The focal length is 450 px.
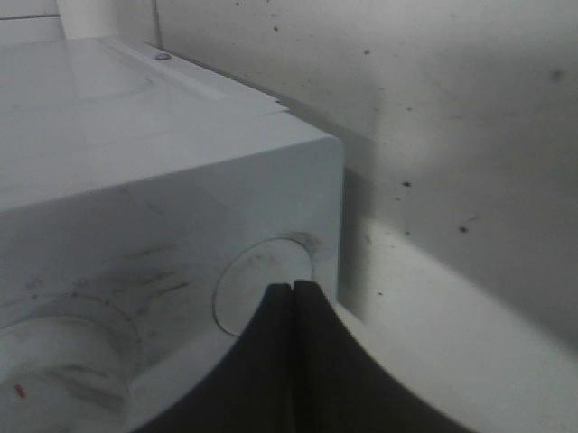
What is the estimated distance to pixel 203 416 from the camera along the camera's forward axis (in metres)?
0.06

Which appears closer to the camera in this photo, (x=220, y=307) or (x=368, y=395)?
(x=368, y=395)

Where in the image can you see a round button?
(263, 280)

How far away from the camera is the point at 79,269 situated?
0.357 feet

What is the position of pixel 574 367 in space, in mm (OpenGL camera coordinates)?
(67, -40, -107)

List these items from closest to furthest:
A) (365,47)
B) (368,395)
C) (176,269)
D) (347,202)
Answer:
1. (368,395)
2. (176,269)
3. (365,47)
4. (347,202)

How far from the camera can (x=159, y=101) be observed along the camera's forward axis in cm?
17.3

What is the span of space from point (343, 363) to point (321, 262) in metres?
0.07

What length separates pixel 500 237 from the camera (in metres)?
0.12

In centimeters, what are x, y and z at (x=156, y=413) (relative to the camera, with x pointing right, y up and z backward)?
(-4.0, -6.5, -13.8)

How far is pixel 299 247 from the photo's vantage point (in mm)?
143

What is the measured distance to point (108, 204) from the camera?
10.7cm

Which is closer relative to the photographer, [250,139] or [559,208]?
[559,208]

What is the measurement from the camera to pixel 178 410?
0.210ft

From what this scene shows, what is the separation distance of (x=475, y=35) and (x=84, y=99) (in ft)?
0.46

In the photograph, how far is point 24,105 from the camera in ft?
0.54

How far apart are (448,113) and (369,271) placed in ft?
0.24

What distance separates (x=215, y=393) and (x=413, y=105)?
0.323 ft
